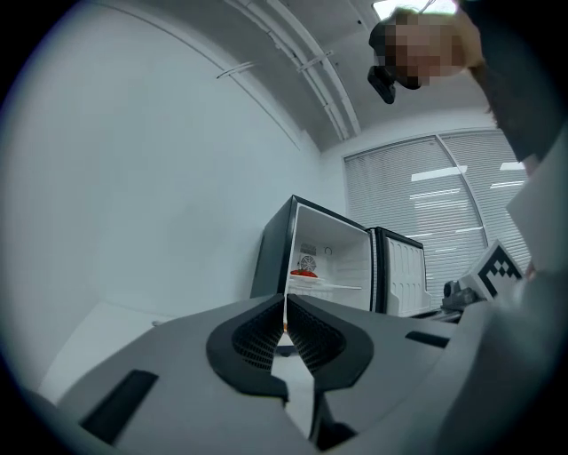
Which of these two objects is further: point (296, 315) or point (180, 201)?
point (180, 201)

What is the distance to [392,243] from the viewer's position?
508 mm

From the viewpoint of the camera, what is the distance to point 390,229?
922 millimetres

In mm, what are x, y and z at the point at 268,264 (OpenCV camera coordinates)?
(-53, 124, 458)

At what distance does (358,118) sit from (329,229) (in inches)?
78.03

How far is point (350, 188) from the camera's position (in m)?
1.267

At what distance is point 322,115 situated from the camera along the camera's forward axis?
160.4 centimetres

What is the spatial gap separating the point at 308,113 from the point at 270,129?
4.019ft

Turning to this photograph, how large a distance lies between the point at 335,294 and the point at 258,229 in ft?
1.699

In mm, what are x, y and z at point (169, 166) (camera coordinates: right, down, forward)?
(-448, -245, 407)

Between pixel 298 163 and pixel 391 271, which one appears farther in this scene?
pixel 298 163

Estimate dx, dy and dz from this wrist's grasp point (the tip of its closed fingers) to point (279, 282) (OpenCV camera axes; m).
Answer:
(-0.020, 0.085, 0.225)

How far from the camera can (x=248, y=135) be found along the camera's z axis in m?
0.737

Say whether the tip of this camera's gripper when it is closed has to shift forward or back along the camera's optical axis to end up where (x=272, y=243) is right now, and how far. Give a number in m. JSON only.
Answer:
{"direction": "forward", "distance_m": 0.376}

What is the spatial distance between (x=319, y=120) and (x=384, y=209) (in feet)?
5.428

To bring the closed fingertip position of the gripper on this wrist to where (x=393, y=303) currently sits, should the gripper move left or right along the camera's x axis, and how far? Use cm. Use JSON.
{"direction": "right", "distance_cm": 40.6}

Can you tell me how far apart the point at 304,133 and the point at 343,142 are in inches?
20.71

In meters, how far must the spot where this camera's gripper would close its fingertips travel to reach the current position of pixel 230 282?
0.528

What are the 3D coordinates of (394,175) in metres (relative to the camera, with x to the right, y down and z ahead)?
(1.048, -0.506, 1.010)

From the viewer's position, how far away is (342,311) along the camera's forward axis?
0.073 m

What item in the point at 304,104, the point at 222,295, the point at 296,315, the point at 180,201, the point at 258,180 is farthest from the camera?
the point at 304,104

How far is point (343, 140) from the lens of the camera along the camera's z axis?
1.491 meters

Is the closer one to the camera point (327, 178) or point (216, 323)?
point (216, 323)

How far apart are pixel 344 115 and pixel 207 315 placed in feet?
6.677

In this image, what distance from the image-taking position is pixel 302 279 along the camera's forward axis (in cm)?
39.7

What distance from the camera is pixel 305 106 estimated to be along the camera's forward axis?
4.848 feet

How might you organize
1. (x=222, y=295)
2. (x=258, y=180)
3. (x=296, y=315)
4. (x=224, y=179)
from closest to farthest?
(x=296, y=315) → (x=222, y=295) → (x=224, y=179) → (x=258, y=180)
